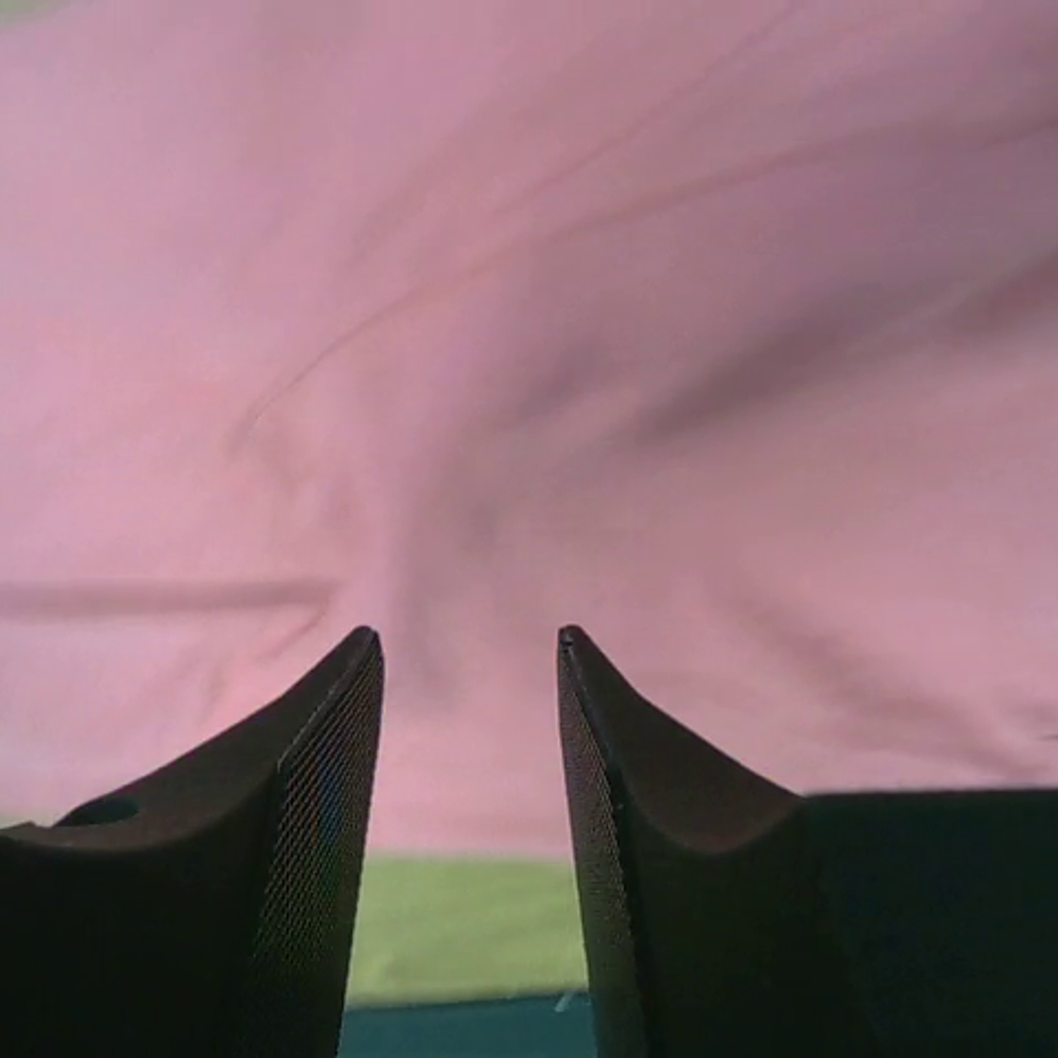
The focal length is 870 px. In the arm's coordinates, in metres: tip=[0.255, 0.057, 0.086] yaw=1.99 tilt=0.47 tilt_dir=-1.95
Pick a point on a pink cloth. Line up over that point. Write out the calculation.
Pink cloth: pixel (746, 340)
Spot straight below the gripper: (575, 466)
Offset right in the picture ≈ 0.035 m
Offset up in the picture ≈ 0.035 m
Picture right, in the arm's axes = (cos(yaw), sin(yaw)) = (cos(1.99), sin(1.99)) = (-0.407, 0.913)
Picture up, in the arm's axes = (-sin(yaw), cos(yaw)) = (-0.913, -0.407)
Move = offset right · picture right + offset up · picture up = 0.035 · (-0.407, 0.913) + 0.035 · (-0.913, -0.407) = (-0.046, 0.018) m
Target = tip + move = (0.255, 0.057) + (-0.046, 0.018) = (0.209, 0.075) m
Length of the move = √((-0.046)² + 0.018²) = 0.049 m
Lined up before the move (within 0.02 m)? 0.049 ≥ 0.02, so no
